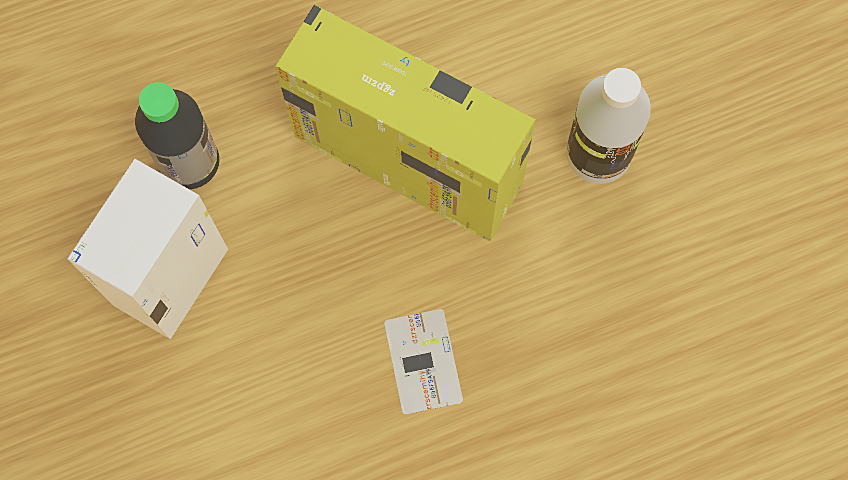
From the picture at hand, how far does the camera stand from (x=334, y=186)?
1.271 metres

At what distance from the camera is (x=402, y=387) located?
122.0 centimetres

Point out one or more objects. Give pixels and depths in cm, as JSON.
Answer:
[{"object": "bottle", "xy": [608, 126], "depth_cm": 115.0}]

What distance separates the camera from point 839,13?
1.315m

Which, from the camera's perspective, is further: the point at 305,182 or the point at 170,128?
the point at 305,182

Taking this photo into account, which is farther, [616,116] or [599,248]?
[599,248]

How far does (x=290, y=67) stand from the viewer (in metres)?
1.121

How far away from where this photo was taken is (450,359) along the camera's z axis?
1.226 metres

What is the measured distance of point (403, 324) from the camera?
1235 millimetres

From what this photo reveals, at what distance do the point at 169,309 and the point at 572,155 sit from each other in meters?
0.381

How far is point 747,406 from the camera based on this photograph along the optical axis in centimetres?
121.4

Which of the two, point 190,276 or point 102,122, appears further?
point 102,122

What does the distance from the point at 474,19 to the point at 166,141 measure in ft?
1.083

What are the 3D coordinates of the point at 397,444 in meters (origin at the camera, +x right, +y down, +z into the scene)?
(-0.023, 0.178, 1.207)

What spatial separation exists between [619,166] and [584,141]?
57 mm

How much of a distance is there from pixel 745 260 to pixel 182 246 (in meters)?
0.500

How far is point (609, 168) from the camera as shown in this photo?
1229 millimetres

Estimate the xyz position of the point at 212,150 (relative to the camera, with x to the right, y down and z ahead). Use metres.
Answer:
(-0.189, -0.080, 1.240)
